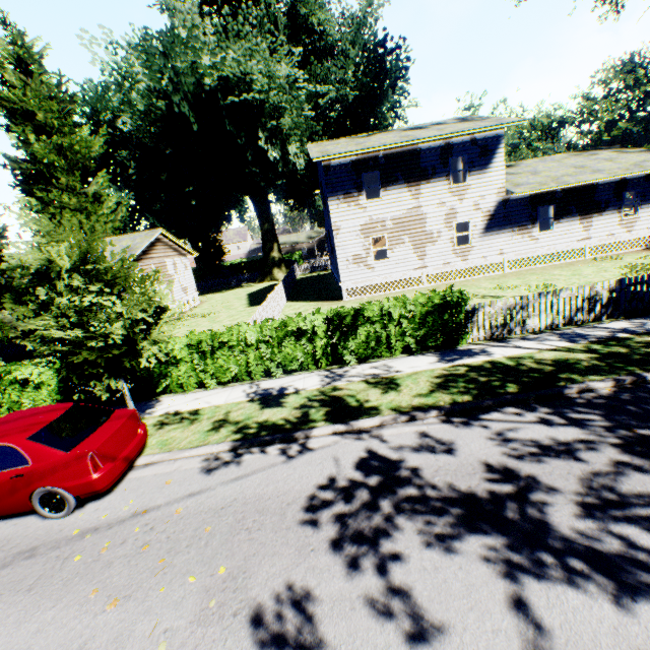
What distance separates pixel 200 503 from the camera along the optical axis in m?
5.67

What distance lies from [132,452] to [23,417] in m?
2.19

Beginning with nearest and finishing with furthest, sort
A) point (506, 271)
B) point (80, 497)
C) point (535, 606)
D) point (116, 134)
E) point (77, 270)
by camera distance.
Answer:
point (535, 606) < point (80, 497) < point (77, 270) < point (506, 271) < point (116, 134)

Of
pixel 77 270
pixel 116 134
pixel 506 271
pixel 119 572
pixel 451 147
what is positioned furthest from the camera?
pixel 116 134

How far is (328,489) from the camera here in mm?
5480

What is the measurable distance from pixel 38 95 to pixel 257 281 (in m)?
23.1

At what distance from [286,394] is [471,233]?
16151 mm

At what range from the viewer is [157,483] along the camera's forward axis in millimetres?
6379

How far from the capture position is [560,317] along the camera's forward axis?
10211 millimetres

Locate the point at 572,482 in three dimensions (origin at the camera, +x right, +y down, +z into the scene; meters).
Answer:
(3.63, 2.32, 4.77)

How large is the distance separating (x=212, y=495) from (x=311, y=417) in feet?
8.45

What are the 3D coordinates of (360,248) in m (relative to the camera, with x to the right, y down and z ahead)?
(2.10, -4.59, 19.45)

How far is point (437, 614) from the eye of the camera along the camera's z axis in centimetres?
346

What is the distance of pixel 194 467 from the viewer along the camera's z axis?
6.68 metres

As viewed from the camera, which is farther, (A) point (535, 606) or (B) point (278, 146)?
(B) point (278, 146)

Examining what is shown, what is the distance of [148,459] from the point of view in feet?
23.1

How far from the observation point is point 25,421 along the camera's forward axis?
20.5 ft

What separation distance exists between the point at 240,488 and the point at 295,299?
19090 millimetres

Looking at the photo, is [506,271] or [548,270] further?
[506,271]

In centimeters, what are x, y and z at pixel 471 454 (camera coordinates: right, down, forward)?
(257, 226, 568)

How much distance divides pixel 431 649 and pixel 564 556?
6.34 feet

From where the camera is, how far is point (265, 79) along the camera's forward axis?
80.1 feet
